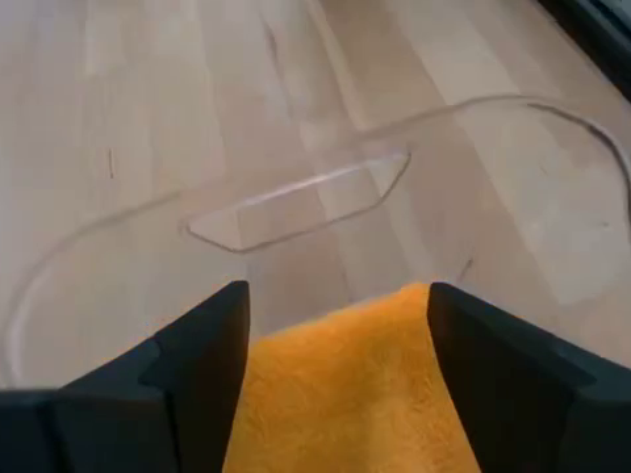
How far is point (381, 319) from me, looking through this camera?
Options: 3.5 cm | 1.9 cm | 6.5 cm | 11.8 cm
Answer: 11.8 cm
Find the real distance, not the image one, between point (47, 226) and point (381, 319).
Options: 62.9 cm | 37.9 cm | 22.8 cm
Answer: 22.8 cm
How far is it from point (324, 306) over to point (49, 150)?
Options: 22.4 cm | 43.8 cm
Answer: 22.4 cm
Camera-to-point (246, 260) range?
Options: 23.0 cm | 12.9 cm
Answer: 23.0 cm
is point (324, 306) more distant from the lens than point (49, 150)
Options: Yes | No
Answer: No
